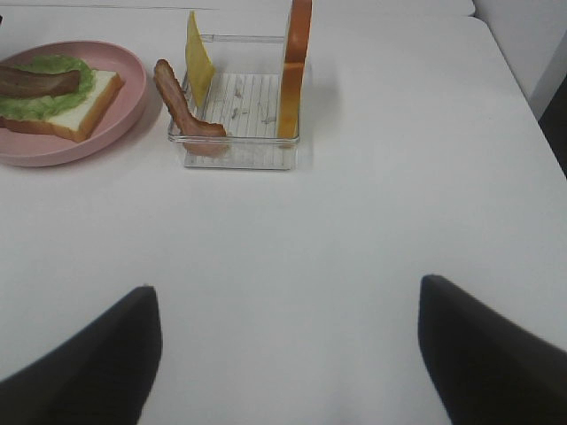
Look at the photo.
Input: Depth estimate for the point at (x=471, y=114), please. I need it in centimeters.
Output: 53.3 cm from the camera.
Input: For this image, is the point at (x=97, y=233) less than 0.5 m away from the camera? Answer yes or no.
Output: yes
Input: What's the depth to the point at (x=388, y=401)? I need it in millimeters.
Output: The depth is 327 mm.
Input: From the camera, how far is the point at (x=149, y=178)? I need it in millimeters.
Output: It's about 468 mm away.
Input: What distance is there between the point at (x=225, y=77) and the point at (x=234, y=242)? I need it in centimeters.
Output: The distance is about 25.8 cm.
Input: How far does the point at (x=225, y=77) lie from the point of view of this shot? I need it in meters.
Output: Around 0.579 m.
